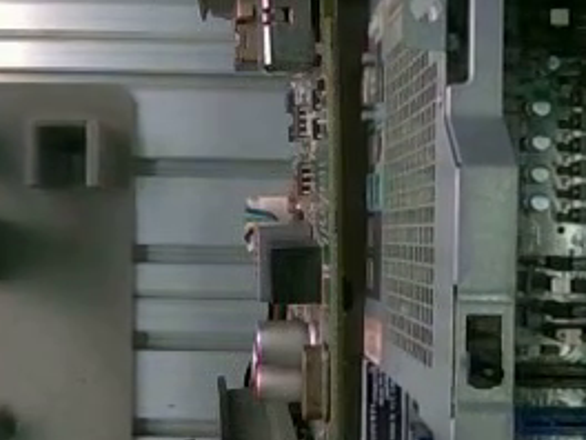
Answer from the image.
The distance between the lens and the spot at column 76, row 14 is 398mm.
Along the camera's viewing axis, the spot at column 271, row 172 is 403mm out.
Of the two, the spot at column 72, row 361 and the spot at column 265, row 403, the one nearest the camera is the spot at column 265, row 403.
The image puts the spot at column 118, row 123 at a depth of 393mm.
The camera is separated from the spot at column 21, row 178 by 389mm.
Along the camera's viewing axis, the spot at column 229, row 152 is 401mm out.
